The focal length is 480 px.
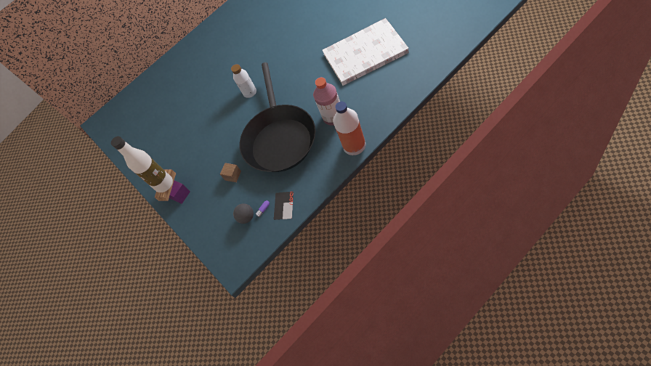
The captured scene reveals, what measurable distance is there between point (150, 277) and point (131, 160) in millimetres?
1371

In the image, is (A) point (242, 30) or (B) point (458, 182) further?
(A) point (242, 30)

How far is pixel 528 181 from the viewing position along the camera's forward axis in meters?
1.27

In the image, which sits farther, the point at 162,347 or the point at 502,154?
the point at 162,347

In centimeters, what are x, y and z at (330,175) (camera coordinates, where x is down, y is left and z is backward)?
(-2.2, -1.6, -138.8)

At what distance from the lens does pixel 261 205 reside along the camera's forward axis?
1.38 m

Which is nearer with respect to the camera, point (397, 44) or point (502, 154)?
point (502, 154)

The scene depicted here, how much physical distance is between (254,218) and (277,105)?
367 millimetres

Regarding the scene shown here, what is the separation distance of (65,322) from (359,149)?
196.9 centimetres

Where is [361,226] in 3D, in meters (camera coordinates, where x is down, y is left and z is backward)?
(0.212, -0.174, -2.328)

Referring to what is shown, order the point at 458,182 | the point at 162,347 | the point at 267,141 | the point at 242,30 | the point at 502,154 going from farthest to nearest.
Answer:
the point at 162,347 > the point at 242,30 > the point at 267,141 > the point at 502,154 > the point at 458,182

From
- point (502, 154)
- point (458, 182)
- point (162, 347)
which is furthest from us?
point (162, 347)

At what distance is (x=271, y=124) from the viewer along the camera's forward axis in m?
1.52

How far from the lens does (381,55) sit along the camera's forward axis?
153.1 cm

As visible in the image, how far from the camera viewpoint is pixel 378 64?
152.5cm

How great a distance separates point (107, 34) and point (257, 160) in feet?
2.29

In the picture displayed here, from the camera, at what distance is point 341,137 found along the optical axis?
1.33 metres

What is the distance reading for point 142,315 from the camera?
7.816 ft

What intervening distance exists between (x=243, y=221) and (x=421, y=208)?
67.1 centimetres

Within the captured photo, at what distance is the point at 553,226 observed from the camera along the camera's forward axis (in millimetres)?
2111

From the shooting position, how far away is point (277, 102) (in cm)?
156.8

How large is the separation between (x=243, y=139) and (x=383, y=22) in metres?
0.61

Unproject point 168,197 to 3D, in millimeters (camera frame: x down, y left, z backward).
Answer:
(42, 465, -1423)
